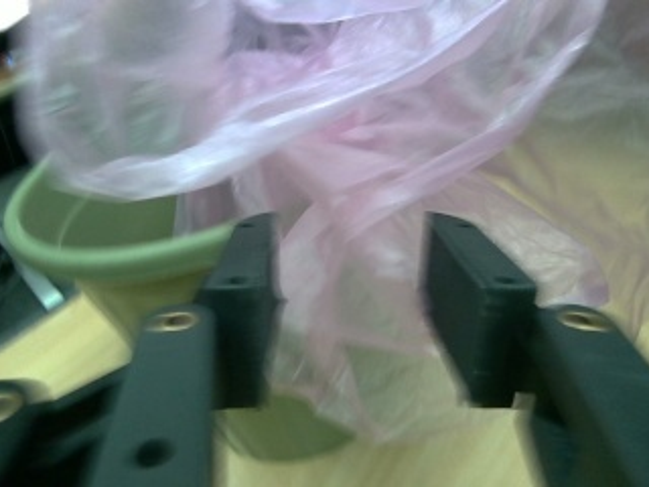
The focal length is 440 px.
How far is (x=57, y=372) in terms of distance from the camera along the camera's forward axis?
394mm

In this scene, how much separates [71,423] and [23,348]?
465 mm

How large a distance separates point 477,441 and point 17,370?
1.345 feet

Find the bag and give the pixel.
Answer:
(364, 153)

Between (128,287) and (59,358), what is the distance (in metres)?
0.309

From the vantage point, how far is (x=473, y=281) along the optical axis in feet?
0.257

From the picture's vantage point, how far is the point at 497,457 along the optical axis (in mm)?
264

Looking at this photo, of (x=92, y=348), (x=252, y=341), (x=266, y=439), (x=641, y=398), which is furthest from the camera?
(x=92, y=348)

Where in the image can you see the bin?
(108,244)

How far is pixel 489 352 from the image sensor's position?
2.97 inches

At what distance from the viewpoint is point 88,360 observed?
1.309 feet

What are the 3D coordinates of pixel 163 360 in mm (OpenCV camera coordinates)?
(-23, 17, 62)

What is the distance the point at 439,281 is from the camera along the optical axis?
94mm

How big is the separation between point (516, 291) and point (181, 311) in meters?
0.057

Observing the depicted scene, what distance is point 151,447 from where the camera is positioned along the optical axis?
0.162 feet

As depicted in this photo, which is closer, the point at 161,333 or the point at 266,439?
the point at 161,333

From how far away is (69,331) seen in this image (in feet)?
1.439

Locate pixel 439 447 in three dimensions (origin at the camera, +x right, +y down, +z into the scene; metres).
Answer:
(0.071, 0.128, 0.275)

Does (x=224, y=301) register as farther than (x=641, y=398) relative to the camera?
Yes
